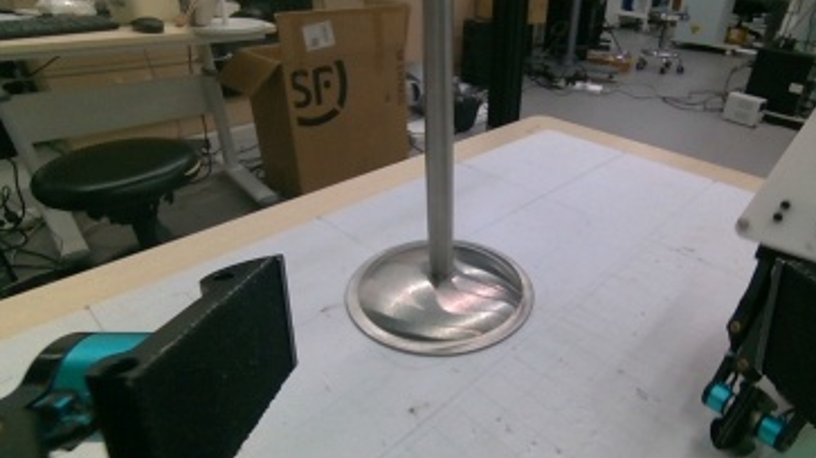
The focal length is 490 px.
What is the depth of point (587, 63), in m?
3.783
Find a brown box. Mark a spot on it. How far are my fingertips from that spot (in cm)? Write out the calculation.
Where the fingertips would meet: pixel (518, 281), depth ~ 11.4 cm
Brown box: pixel (322, 79), depth ~ 165.0 cm
Forward = object depth - fingertip depth = 165.0 - 11.4 = 153.6 cm
Right of the fingertips ~ -53.3 cm
Down from the fingertips ~ -58.4 cm
Distance = sqrt(forward**2 + right**2 + down**2) = sqrt(153.6**2 + (-53.3)**2 + (-58.4)**2) = 172.8 cm
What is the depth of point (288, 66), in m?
1.548
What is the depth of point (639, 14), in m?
4.342
